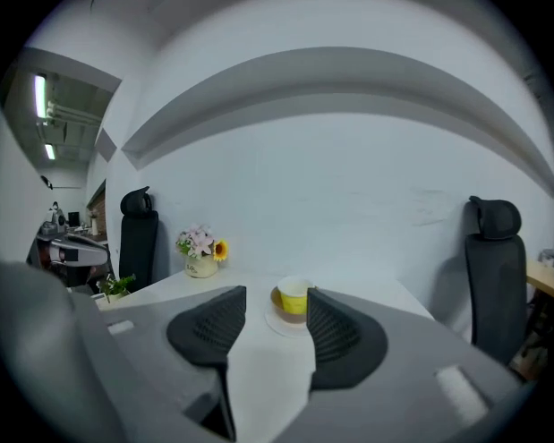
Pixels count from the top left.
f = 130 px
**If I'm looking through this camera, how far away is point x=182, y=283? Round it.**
38 centimeters

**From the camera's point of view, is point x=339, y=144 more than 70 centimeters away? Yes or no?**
no

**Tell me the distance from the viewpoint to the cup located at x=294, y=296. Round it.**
24 centimeters

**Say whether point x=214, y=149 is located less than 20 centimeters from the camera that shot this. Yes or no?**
no

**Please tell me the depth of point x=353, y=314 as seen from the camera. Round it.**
6 centimeters

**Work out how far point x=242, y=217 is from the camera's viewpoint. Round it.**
48 centimeters

